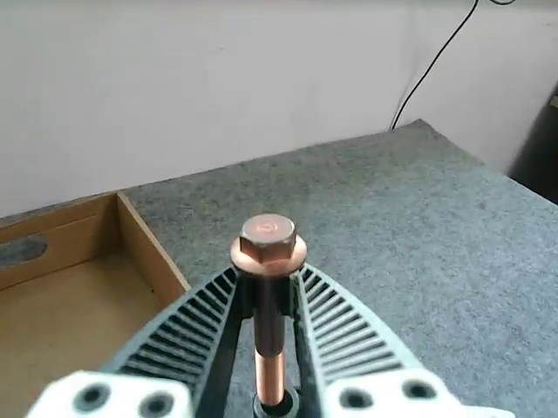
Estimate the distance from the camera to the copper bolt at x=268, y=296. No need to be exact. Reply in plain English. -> The copper bolt at x=268, y=296 appears at a camera distance of 11 centimeters.
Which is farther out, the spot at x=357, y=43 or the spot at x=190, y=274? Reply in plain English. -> For the spot at x=357, y=43 versus the spot at x=190, y=274, the deeper object is the spot at x=357, y=43.
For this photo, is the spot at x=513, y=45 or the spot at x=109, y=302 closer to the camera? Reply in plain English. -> Of the spot at x=109, y=302 and the spot at x=513, y=45, the one nearer the lens is the spot at x=109, y=302.
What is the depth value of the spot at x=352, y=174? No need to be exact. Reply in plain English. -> The spot at x=352, y=174 lies at roughly 55 centimeters from the camera.
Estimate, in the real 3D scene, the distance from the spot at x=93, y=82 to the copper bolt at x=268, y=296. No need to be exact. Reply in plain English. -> Measured point to point, the spot at x=93, y=82 and the copper bolt at x=268, y=296 are 34 centimeters apart.
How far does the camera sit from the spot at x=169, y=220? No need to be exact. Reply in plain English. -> The distance between the lens and the spot at x=169, y=220 is 42 centimeters.
